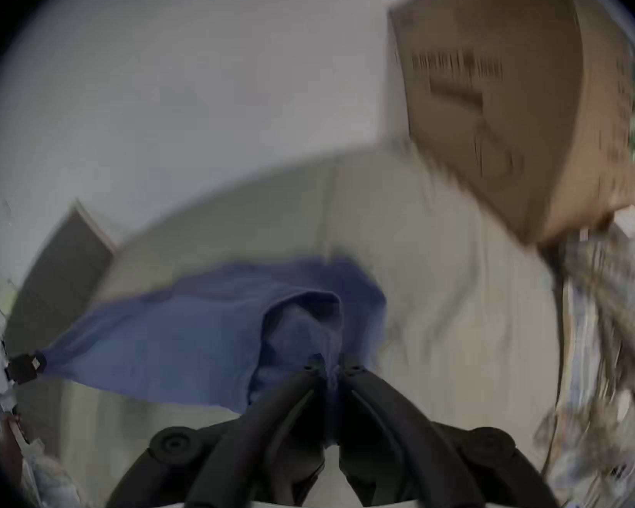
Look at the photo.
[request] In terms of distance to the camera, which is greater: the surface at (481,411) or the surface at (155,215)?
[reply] surface at (155,215)
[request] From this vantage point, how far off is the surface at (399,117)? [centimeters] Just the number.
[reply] 63.1
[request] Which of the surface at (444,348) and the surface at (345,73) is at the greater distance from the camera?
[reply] surface at (345,73)
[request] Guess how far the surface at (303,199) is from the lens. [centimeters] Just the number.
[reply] 51.1
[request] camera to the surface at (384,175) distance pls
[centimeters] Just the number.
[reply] 49.5
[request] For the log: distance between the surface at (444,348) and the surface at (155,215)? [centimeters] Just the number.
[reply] 111.9
